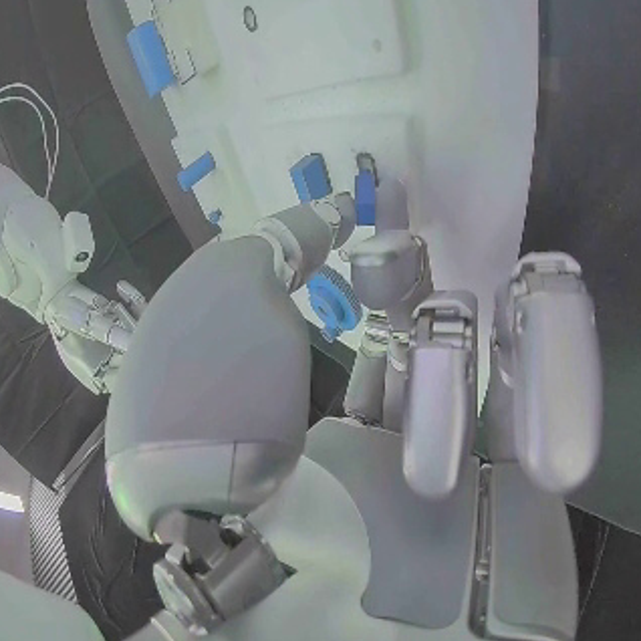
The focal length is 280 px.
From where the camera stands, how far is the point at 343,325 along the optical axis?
0.25m

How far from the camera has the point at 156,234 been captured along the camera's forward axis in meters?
1.05

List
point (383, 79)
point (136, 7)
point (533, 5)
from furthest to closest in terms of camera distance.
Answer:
point (136, 7), point (383, 79), point (533, 5)

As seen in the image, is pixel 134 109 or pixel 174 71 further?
pixel 134 109

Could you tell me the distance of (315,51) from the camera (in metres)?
0.10

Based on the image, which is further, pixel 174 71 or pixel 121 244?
pixel 121 244

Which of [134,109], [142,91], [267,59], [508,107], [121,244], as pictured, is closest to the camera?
[508,107]

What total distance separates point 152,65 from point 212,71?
87 millimetres

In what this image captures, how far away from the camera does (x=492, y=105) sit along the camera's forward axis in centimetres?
7.3

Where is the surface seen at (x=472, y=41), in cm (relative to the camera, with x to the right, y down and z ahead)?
(5.2, -7.5, 6.3)

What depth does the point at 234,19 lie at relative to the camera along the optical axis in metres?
0.12

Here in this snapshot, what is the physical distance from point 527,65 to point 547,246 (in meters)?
0.07

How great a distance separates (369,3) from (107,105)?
111.7 centimetres

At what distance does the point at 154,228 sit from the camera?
1.03m

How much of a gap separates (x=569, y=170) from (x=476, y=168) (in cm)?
3.9

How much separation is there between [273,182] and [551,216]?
0.19 m

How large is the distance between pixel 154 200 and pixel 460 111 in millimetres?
1222

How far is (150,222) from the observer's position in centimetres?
100.8

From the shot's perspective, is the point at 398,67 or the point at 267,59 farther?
the point at 267,59

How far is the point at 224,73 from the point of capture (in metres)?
0.16

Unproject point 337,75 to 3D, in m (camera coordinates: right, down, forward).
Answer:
(0.007, -0.087, 0.101)

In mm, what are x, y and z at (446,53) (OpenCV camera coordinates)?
(46, -76, 72)

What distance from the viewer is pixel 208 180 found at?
0.28 metres
